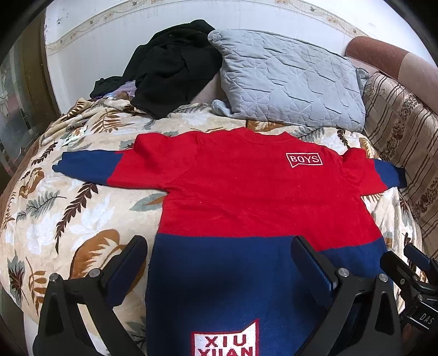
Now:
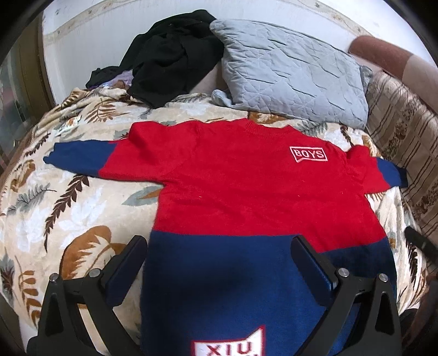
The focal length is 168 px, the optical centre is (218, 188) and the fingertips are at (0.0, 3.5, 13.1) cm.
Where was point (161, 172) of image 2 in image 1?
[165, 180]
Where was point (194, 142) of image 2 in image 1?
[196, 151]
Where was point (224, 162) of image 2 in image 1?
[225, 170]
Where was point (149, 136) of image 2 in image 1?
[153, 146]
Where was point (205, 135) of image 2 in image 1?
[206, 144]
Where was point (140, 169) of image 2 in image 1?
[145, 177]
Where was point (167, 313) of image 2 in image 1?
[169, 307]
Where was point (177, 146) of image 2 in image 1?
[180, 155]
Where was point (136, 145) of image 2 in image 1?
[141, 155]
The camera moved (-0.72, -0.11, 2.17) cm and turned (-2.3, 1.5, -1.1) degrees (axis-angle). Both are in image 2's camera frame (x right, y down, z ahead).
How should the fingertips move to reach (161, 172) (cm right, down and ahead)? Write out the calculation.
Match in image 1: (165, 180)
Lens distortion: small
With the camera's turn undone = (165, 180) rotated by (2.3, -1.5, 1.1) degrees = (160, 172)
Disparity in x = 160 − 161 = -1 px, too small to triangulate
Depth by eye ≈ 26.2 cm
Right of the camera ≈ -9.2 cm
Down from the camera ≈ -2.6 cm
Offset = (right, down, depth) − fingertips = (-9.2, -2.6, 26.2) − (0.0, 3.5, 13.1) = (-9.2, -6.1, 13.1) cm
Between the fingers? no
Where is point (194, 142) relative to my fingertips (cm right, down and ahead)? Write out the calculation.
Match in image 1: (196, 151)
Lens distortion: small
With the camera's turn undone = (196, 151) rotated by (2.3, -1.5, 1.1) degrees = (192, 143)
Disparity in x = 192 − 194 = -2 px, too small to triangulate
Depth by eye ≈ 31.2 cm
Right of the camera ≈ -4.6 cm
Down from the camera ≈ -8.8 cm
Offset = (right, down, depth) − fingertips = (-4.6, -8.8, 31.2) − (0.0, 3.5, 13.1) = (-4.6, -12.3, 18.1) cm
Between the fingers? no
